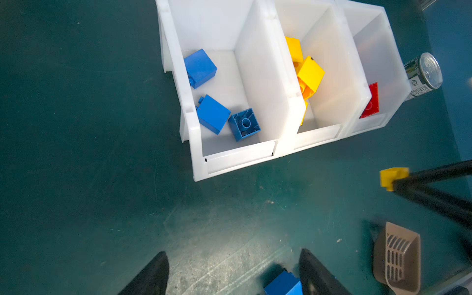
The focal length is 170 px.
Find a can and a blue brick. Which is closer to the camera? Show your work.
Can: pixel (421, 68), depth ≈ 32.9 cm
Blue brick: pixel (200, 66), depth ≈ 21.8 cm
Comparison: 21.8 < 32.9
Answer: blue brick
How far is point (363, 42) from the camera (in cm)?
30.5
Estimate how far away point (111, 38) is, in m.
0.20
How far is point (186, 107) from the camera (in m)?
0.14
